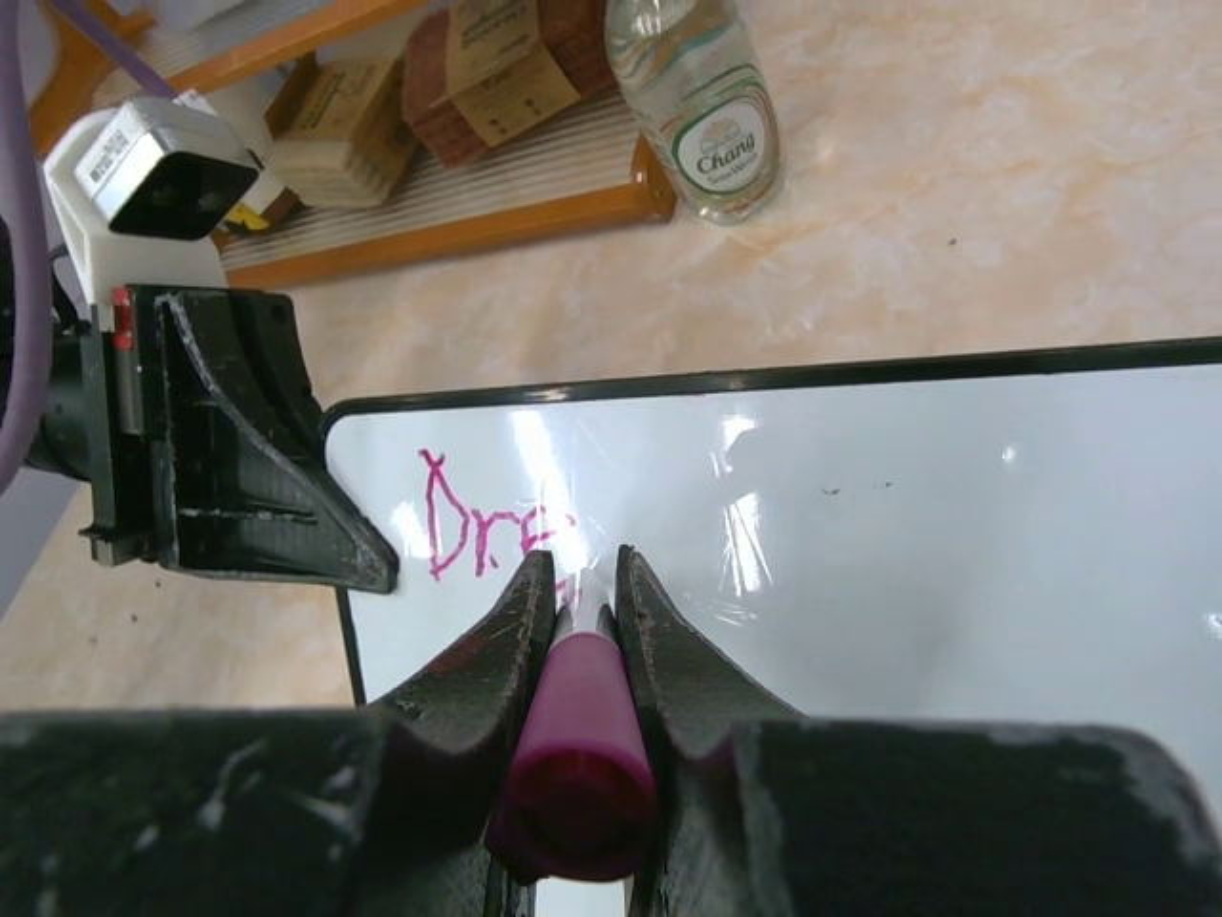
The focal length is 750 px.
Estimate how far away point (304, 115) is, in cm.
58.1
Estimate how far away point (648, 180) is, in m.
0.425
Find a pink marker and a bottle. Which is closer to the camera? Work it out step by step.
Pink marker: at (575, 816), depth ≈ 7.3 cm
Bottle: at (680, 56), depth ≈ 34.2 cm
Compare the depths: 7.3 < 34.2
Closer to the camera: pink marker
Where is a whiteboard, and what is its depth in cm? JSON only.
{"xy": [986, 543], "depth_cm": 18.0}
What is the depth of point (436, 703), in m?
0.080
